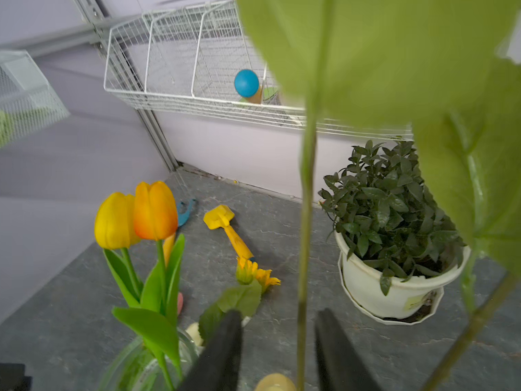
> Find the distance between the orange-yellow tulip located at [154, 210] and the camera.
Roughly 179 millimetres
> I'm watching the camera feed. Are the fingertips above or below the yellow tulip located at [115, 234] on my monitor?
Below
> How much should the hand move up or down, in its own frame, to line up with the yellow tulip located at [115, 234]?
Down 25 millimetres
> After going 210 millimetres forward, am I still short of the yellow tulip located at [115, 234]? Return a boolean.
False
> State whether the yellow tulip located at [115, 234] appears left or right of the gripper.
Left
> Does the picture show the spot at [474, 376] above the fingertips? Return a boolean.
False
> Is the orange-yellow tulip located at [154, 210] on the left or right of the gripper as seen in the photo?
Left
